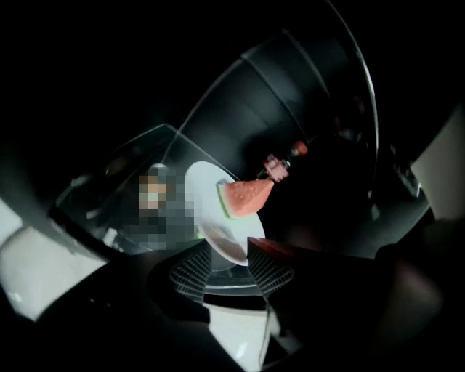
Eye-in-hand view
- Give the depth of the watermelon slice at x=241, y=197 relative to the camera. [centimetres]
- 13.5 cm.
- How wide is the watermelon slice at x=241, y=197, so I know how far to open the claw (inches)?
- 1.6 in.
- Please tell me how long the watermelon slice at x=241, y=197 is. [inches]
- 2.5 in.
